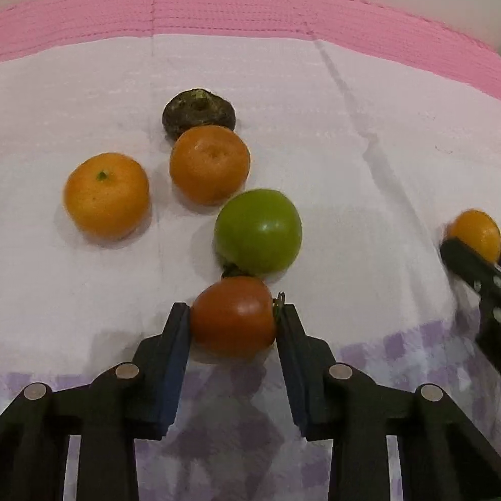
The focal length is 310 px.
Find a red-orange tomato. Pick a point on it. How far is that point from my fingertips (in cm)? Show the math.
Where the fingertips would meet: at (231, 312), depth ≈ 13.1 cm
Red-orange tomato: at (233, 318), depth ≈ 10.8 cm
Ahead = object depth − fingertip depth = 10.8 − 13.1 = -2.3 cm
Right of the fingertips ≈ 0.1 cm
Down from the fingertips ≈ -0.4 cm
Distance = √(ahead² + right² + down²) = √((-2.3)² + 0.1² + (-0.4)²) = 2.3 cm
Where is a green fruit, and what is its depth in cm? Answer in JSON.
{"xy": [259, 230], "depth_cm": 11.8}
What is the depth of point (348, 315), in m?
0.139
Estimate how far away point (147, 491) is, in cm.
9.3
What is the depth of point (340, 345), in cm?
13.2
